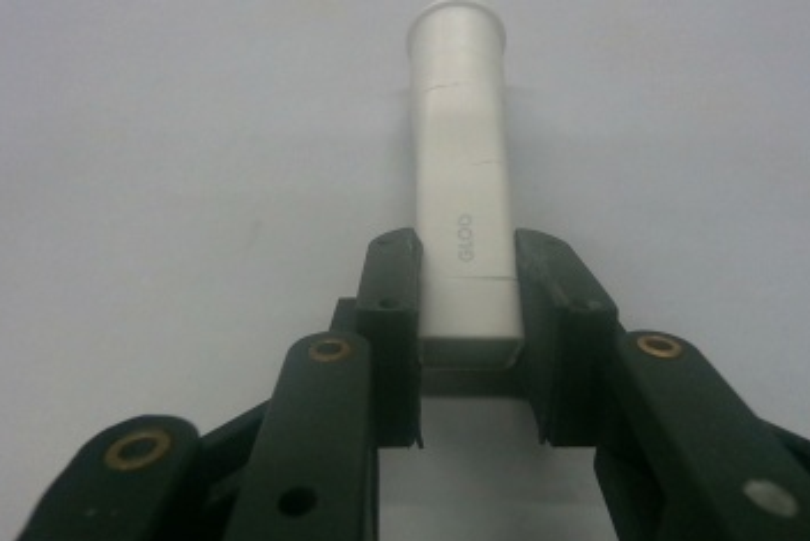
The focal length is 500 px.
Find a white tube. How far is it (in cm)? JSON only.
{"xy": [468, 284], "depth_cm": 8.4}
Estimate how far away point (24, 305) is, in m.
0.119
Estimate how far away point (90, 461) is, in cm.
5.5
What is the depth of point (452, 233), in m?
0.086
